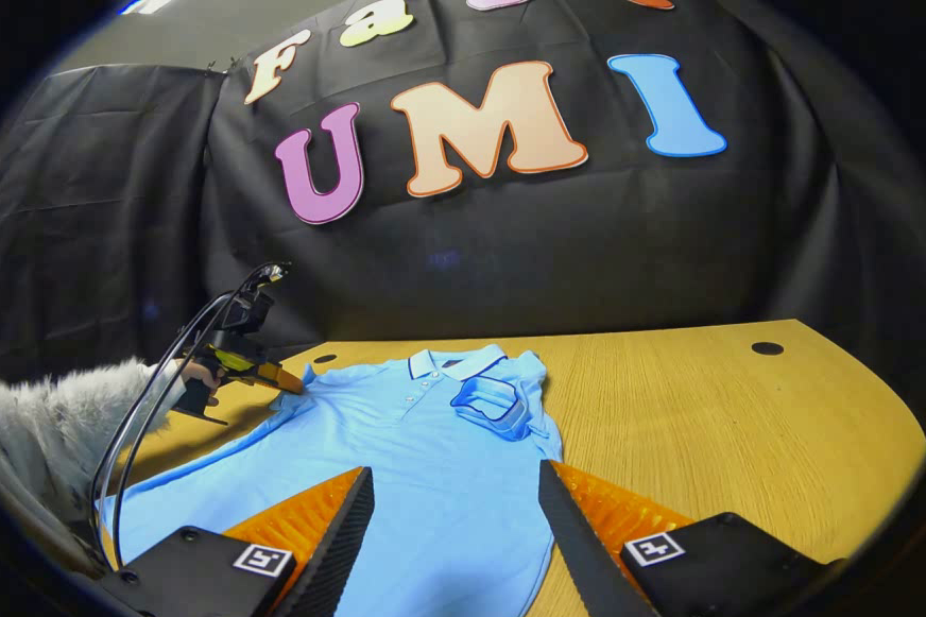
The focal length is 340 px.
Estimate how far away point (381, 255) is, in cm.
74.5
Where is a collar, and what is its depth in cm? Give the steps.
Location: (425, 360)
Endpoints: (409, 368), (498, 360)
Span in the image = √((498 - 409)² + (368 - 360)²) = 89 px
Physical span ≈ 15.0 cm
Depth = focal length × physical span / span in the image = 340 × 15.0 / 89 = 57.3 cm
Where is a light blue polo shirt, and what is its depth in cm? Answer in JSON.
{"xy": [434, 416], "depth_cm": 39.6}
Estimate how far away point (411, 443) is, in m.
0.34
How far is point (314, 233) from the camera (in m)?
0.78
